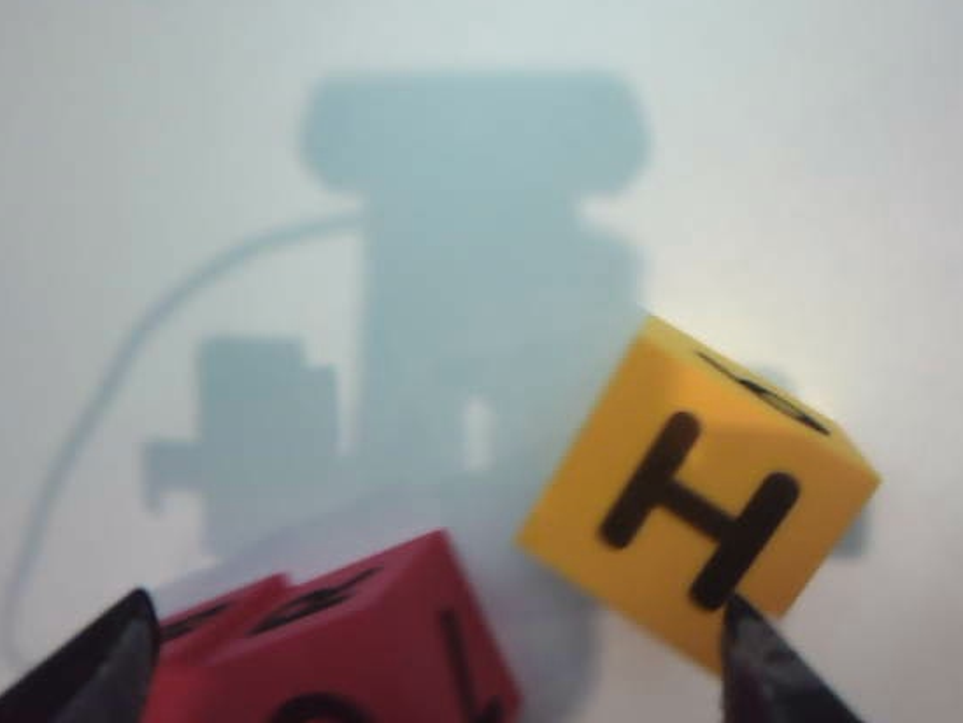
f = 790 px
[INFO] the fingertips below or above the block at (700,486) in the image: Below.
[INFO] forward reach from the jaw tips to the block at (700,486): 4.7 cm.
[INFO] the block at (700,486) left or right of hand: Right.
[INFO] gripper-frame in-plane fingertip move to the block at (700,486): Right by 4.3 cm / down by 2.1 cm.
